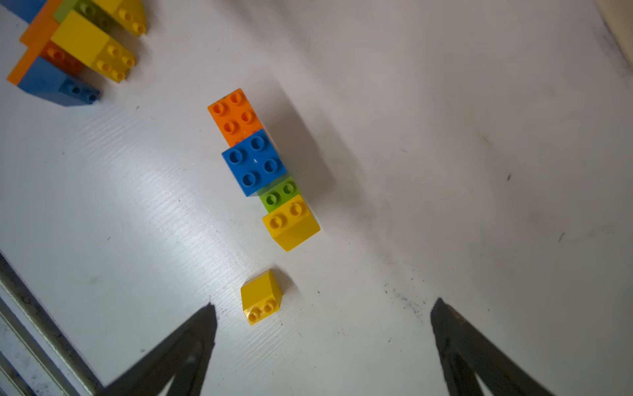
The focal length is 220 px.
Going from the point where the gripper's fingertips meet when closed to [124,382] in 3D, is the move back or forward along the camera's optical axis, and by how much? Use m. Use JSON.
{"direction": "back", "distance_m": 0.034}

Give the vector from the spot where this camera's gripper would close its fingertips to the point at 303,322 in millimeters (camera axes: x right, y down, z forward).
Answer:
(-20, 83, 155)

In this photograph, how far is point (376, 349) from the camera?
0.853 ft

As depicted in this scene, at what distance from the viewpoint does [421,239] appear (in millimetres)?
267

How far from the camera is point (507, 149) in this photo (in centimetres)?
28.1

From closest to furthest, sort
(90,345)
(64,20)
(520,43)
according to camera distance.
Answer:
(64,20), (90,345), (520,43)

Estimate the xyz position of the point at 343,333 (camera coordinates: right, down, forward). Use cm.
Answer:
(2.7, 14.8, 25.6)

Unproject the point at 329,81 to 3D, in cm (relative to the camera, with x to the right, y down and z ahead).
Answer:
(1.1, -12.1, 25.4)

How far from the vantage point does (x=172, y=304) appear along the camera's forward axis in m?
0.23

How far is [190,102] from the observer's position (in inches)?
9.29

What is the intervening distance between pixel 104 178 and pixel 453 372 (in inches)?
12.45

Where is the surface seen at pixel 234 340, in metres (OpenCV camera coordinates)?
(-0.093, 0.147, 0.242)

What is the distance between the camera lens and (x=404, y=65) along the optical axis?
0.867 ft

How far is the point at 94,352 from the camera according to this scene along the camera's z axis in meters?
0.23

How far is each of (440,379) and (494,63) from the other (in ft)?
1.22

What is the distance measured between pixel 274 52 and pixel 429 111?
192 mm

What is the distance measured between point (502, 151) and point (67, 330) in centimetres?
51.9

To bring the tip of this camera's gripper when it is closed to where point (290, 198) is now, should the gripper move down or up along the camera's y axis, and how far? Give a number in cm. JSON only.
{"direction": "up", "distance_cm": 4.8}

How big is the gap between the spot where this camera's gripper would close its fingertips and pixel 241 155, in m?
0.11

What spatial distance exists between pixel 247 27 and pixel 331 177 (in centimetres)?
17.9

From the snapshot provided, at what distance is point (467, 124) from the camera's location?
0.27 meters

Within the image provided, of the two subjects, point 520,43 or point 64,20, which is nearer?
point 64,20

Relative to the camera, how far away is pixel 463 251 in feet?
0.90

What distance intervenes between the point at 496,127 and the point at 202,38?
0.36 m

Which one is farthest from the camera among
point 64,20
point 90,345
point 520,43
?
point 520,43

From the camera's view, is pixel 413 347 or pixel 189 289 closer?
pixel 189 289
